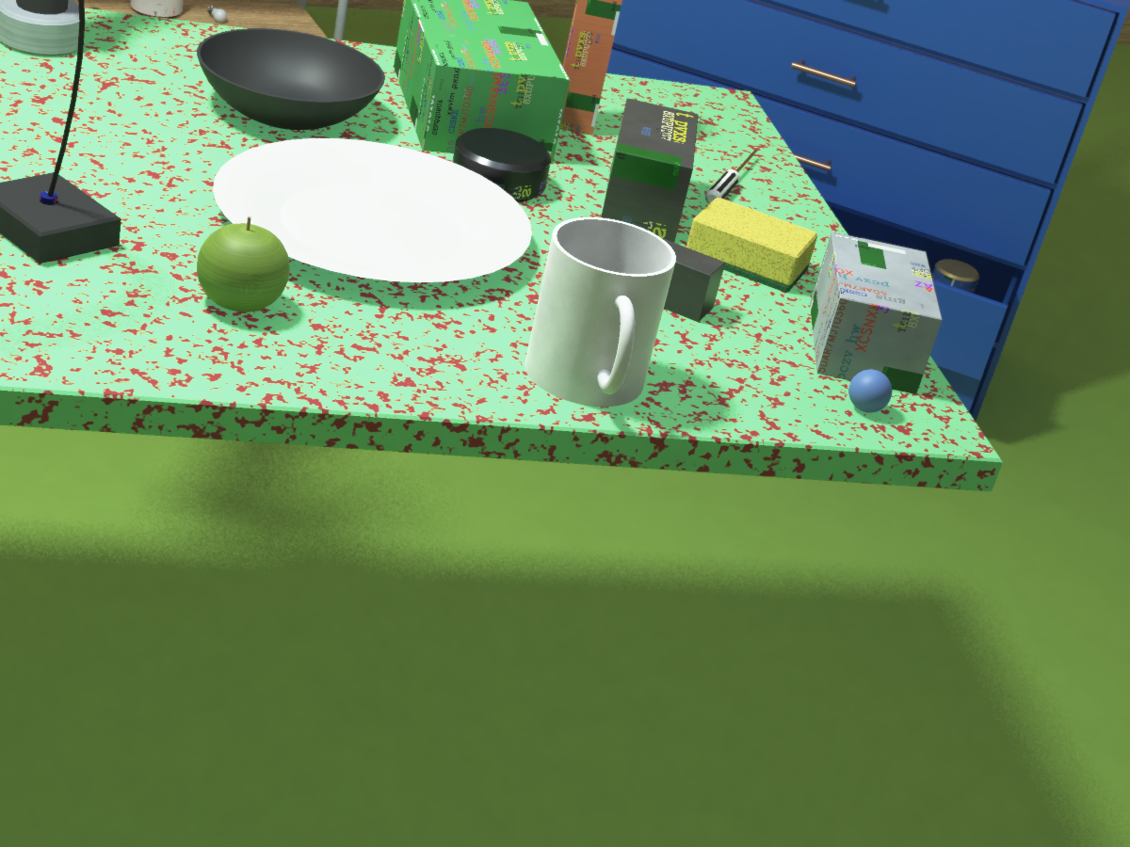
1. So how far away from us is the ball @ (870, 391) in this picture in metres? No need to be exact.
1.3 meters
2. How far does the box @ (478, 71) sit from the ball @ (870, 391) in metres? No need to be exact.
0.5 meters
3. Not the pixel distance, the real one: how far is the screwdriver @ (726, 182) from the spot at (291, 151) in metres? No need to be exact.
0.4 meters
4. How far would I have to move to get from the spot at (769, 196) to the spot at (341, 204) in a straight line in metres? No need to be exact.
0.4 meters
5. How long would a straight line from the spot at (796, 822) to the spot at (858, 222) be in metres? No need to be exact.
1.4 meters
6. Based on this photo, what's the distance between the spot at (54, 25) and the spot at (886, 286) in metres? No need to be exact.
0.8 meters
